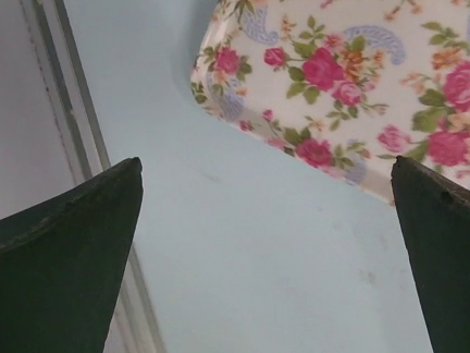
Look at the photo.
To grab the floral tray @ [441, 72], do I steer left or right?
Answer:
Right.
